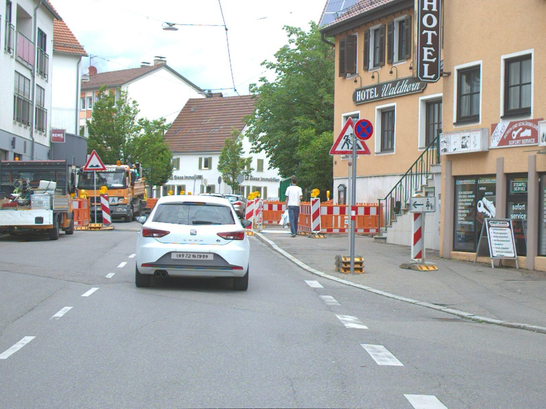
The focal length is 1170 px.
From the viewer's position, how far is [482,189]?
27.6 meters

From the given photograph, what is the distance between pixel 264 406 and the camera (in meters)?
8.30

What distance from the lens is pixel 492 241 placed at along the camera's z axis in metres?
24.7

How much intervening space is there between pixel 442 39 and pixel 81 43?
52928 millimetres

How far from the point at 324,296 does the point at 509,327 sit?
4105mm

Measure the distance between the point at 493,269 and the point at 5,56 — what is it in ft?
93.5

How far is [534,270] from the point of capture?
24.4 metres

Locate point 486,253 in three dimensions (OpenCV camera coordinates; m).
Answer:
(4.49, 1.02, 24.63)

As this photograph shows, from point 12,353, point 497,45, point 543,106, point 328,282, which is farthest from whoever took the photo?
point 497,45

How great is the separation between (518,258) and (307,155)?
26.6 meters

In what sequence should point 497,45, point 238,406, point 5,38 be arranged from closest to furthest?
point 238,406, point 497,45, point 5,38

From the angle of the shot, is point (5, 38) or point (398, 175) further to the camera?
point (5, 38)

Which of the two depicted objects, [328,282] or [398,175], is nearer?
[328,282]

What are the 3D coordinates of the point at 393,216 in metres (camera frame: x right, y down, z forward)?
(3.84, 0.40, 37.37)

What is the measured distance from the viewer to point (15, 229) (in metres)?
32.1

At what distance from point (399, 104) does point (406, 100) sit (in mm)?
481

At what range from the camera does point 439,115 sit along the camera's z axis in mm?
35421

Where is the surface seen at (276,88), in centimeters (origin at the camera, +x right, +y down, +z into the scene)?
(16, -535, 5417)

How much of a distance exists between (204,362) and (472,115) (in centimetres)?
1805

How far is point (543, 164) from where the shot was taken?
2414cm

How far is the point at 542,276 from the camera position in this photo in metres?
23.1

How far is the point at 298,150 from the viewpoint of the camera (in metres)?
51.8

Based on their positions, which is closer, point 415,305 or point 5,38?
point 415,305
